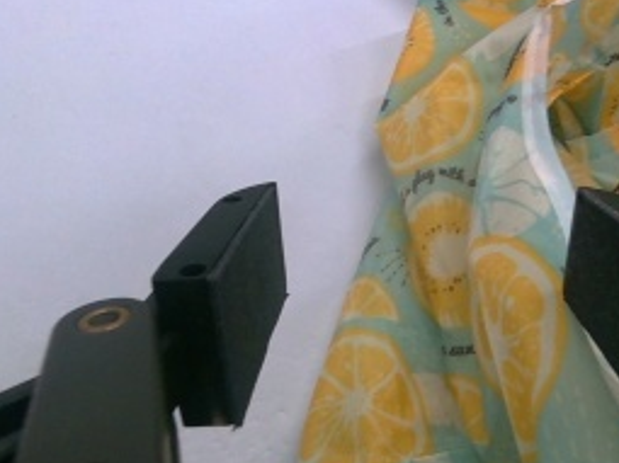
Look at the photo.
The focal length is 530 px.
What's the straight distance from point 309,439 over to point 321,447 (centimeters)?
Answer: 0.6 centimeters.
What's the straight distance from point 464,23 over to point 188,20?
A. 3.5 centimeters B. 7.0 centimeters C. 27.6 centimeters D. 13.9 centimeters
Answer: D
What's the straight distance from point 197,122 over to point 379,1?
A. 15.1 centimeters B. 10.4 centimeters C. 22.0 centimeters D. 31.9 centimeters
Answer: A
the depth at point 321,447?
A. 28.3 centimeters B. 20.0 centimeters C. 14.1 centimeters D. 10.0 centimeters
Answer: C
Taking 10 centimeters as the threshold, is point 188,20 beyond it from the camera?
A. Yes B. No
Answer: A
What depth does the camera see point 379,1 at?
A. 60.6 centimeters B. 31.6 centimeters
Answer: B
